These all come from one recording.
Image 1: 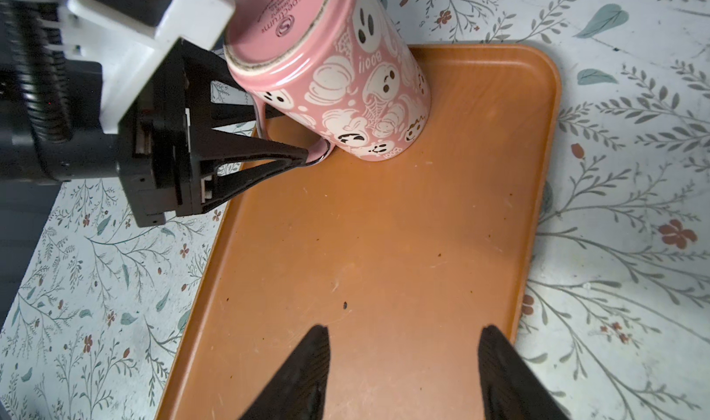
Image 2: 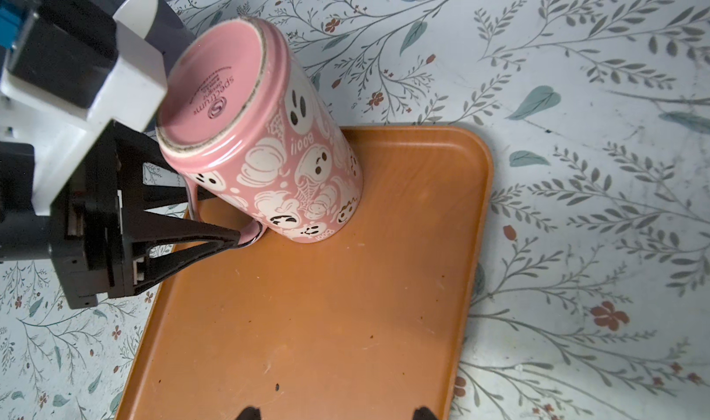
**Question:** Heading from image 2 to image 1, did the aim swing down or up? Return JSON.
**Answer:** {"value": "down"}

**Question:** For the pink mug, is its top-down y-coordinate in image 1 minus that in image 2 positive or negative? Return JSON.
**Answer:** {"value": "negative"}

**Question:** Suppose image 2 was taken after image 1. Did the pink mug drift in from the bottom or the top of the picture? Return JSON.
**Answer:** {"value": "the top"}

